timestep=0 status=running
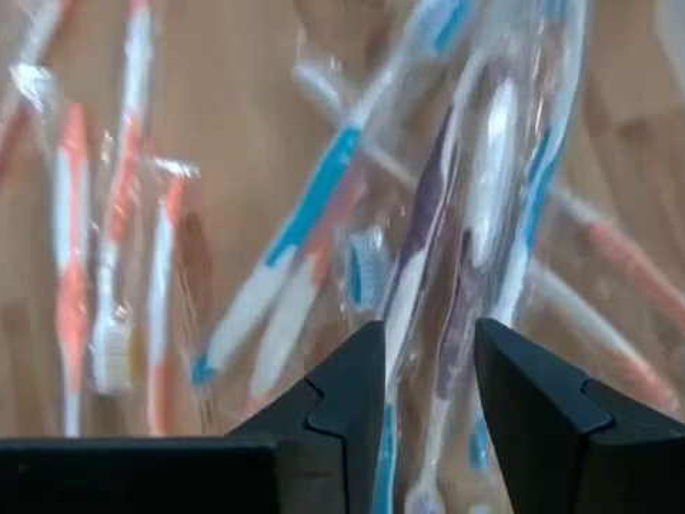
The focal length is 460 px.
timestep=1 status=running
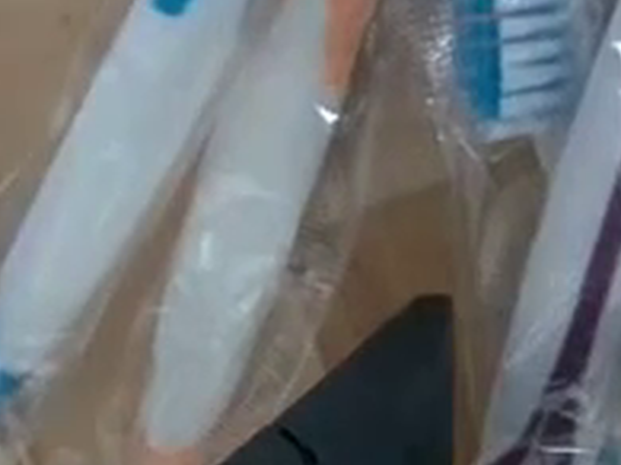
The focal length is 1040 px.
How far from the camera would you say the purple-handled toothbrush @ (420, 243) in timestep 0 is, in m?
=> 0.157 m
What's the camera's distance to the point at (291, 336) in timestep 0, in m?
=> 0.180 m
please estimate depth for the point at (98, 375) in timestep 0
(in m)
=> 0.207 m
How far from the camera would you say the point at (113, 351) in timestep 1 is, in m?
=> 0.129 m
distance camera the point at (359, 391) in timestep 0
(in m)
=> 0.070 m
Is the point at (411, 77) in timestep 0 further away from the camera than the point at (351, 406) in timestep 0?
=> yes
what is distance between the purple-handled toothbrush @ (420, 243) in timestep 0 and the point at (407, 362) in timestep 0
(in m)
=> 0.045 m
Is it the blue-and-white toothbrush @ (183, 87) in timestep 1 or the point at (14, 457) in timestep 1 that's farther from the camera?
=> the point at (14, 457) in timestep 1
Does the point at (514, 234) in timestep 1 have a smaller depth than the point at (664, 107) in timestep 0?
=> yes
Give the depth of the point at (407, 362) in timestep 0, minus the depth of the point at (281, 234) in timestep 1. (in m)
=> 0.047 m
